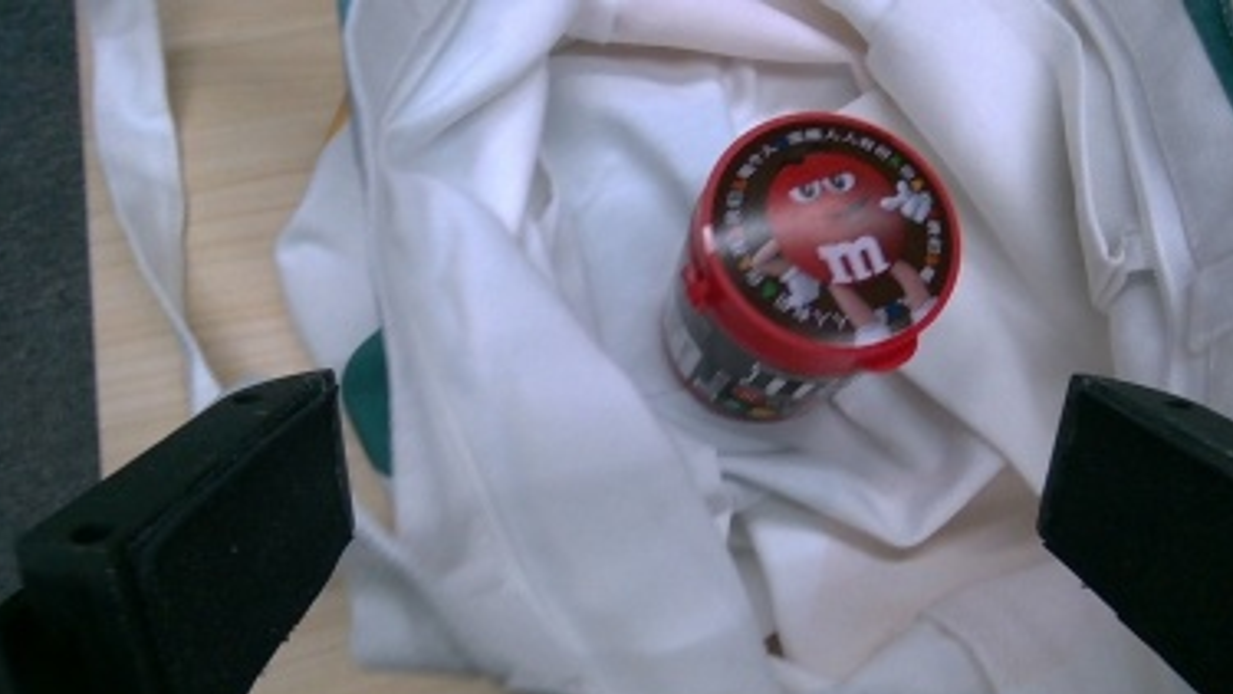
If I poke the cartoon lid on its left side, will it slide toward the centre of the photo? no
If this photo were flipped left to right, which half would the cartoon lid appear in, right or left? left
